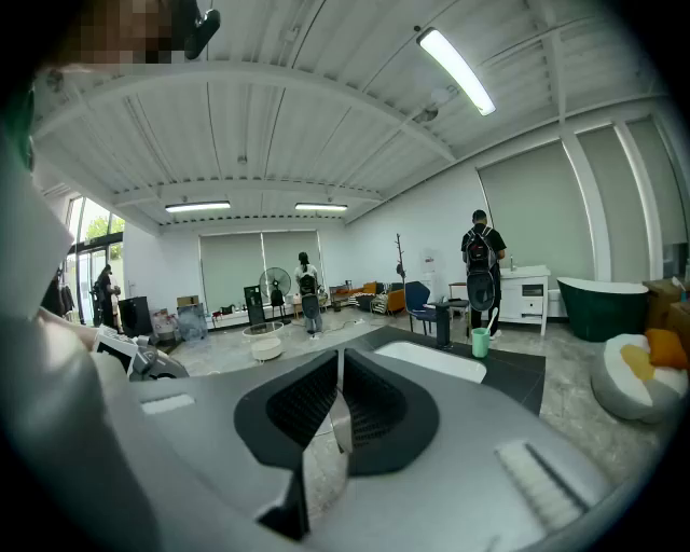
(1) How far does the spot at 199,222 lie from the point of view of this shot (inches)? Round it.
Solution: 132 in
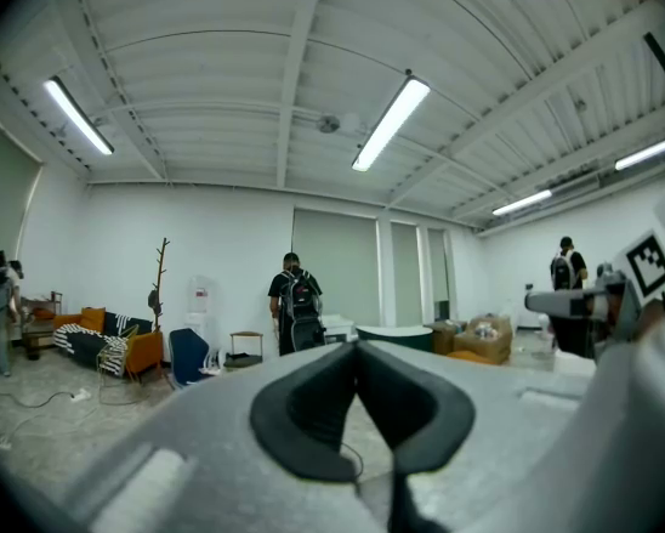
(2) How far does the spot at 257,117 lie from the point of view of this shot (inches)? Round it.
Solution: 58 in
